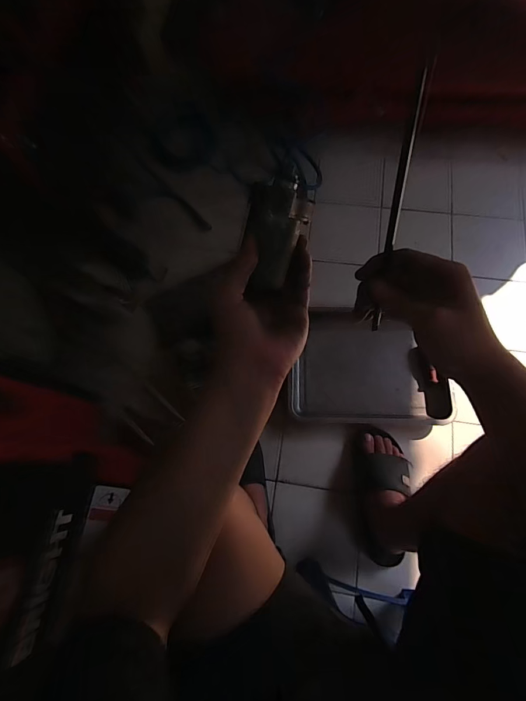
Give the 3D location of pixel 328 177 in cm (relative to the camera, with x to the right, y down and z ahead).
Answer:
(20.1, -52.9, 106.0)

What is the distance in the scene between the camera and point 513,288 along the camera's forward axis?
0.908 meters

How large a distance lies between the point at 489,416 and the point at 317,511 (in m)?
0.583

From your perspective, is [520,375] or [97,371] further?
[97,371]

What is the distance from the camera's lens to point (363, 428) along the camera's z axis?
80.1 centimetres

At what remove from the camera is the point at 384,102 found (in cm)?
102.2

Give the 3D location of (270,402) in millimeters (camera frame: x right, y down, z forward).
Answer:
(7, 46, 310)

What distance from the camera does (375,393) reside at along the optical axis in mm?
850

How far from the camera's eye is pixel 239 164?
3.722 ft

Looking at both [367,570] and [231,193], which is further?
[231,193]

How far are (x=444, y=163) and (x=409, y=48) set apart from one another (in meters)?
0.323

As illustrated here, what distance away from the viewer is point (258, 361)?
30.4 centimetres

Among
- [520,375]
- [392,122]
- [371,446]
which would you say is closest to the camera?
[520,375]

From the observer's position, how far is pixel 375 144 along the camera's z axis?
1.031 metres

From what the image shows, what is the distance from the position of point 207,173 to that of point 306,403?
0.807m

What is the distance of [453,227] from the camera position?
3.227ft

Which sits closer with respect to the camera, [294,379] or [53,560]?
[53,560]

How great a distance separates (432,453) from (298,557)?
38.5 centimetres

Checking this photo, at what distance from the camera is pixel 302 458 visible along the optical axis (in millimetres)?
824

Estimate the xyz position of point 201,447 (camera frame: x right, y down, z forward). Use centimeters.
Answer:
(-5.5, 8.6, 30.7)

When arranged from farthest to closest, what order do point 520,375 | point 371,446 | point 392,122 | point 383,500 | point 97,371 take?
point 392,122 → point 97,371 → point 371,446 → point 383,500 → point 520,375

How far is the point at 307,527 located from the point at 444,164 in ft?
3.553

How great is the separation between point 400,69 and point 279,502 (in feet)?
4.020
